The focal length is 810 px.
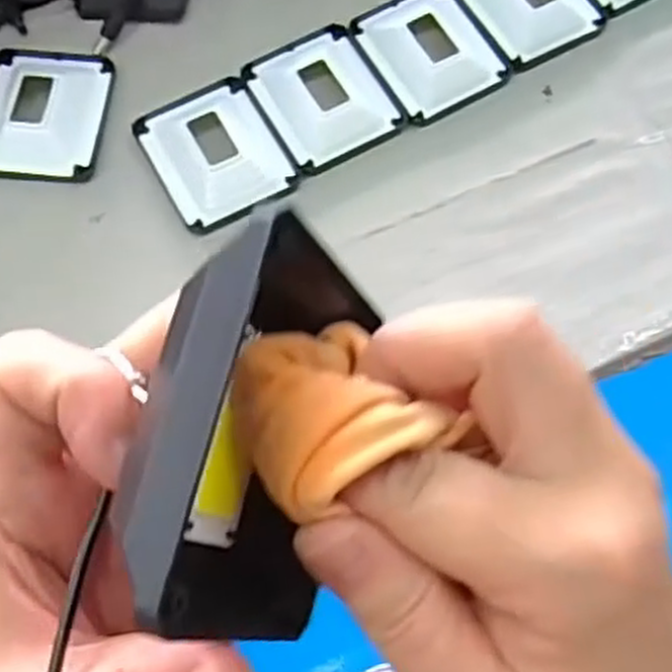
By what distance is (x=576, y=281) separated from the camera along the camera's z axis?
0.423 meters

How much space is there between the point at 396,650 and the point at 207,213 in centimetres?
31.6

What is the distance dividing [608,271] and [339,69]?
0.606 ft

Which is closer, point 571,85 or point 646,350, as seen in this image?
point 646,350

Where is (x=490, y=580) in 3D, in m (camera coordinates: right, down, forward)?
(0.029, 0.046, 0.149)

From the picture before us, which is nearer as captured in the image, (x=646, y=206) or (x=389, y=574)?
(x=389, y=574)

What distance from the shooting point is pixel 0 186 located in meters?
0.448

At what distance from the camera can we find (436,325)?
0.527ft

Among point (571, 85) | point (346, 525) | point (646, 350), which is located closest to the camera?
point (346, 525)

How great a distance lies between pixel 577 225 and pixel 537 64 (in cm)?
10.3

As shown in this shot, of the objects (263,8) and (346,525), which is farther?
(263,8)

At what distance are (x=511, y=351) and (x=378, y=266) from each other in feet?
0.907

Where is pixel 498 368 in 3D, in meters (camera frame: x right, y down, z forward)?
(0.032, 0.006, 0.156)

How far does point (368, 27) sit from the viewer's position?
1.560 ft

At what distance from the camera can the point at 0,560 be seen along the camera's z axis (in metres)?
0.171

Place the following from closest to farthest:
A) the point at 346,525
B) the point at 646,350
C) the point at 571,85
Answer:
the point at 346,525 → the point at 646,350 → the point at 571,85

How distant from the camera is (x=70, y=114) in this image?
17.63 inches

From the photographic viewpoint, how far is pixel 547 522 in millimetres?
149

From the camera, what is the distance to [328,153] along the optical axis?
1.463 feet

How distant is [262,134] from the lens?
1.468ft

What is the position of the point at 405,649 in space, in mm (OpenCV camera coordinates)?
(14, 61, 155)

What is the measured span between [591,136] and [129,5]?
0.909ft

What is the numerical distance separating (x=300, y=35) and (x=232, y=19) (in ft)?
0.139
